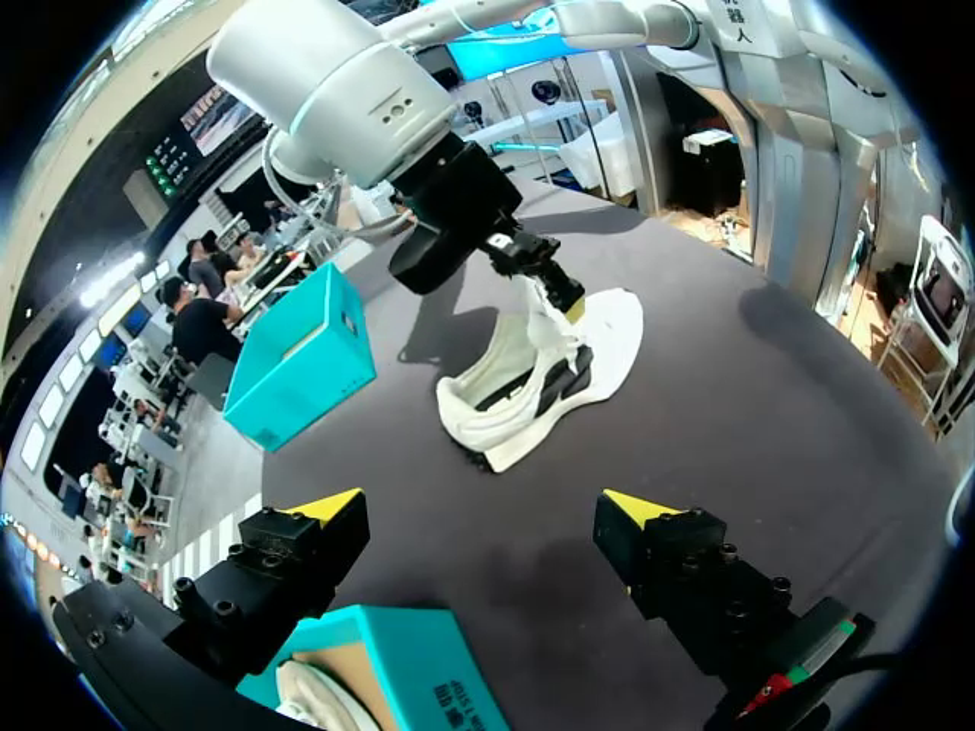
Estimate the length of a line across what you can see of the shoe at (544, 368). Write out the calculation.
True size ~ 13.1 cm
Opposite edges: (506, 313), (572, 408)
Size in the image = sqrt((572 - 506)**2 + (408 - 313)**2) = 116 px
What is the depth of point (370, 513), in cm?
38.8
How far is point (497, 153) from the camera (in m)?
4.457
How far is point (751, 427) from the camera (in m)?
0.263
